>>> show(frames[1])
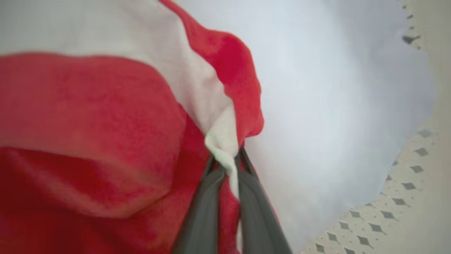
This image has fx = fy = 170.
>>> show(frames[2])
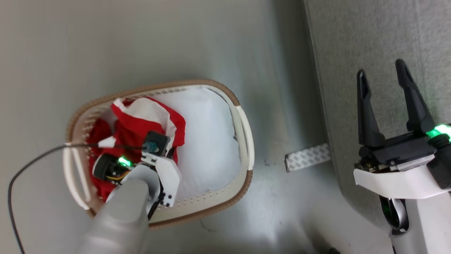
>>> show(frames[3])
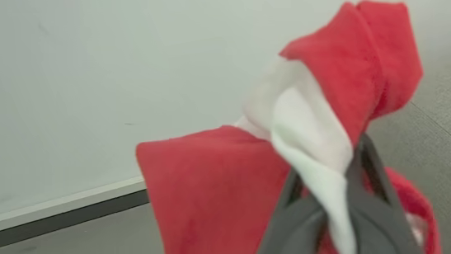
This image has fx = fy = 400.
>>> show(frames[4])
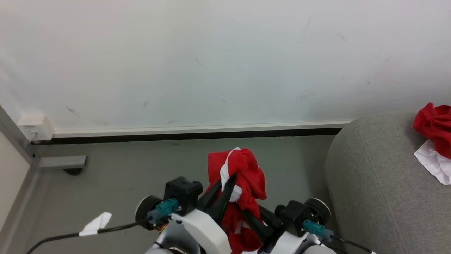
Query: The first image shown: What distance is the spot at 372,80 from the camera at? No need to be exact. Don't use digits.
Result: Nine inches.
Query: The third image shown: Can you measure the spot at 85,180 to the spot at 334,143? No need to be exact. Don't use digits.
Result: Thirty inches.
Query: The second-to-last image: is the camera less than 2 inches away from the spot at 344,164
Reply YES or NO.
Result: NO.
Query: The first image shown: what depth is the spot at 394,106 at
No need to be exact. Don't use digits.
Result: Ten inches.
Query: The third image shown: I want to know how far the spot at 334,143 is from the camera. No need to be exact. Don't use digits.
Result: Three inches.
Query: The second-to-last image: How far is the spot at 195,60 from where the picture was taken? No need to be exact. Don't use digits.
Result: Twenty-eight inches.
